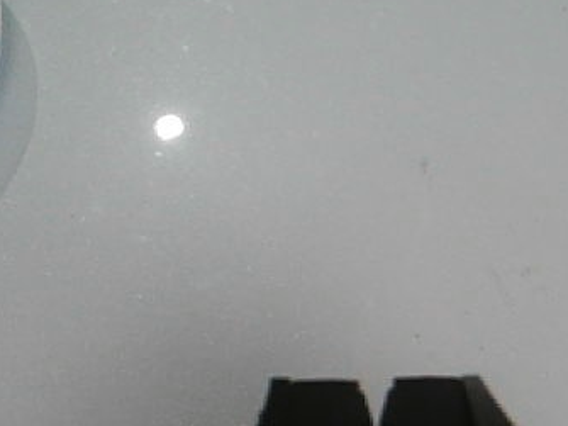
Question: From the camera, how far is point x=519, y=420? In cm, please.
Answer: 30.2

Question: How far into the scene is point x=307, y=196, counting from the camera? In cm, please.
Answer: 34.9

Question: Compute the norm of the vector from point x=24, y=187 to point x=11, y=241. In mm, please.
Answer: 25

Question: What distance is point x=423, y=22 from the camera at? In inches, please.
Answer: 15.0

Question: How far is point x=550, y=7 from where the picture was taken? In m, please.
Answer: 0.378

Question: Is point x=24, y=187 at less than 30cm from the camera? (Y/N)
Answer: N.

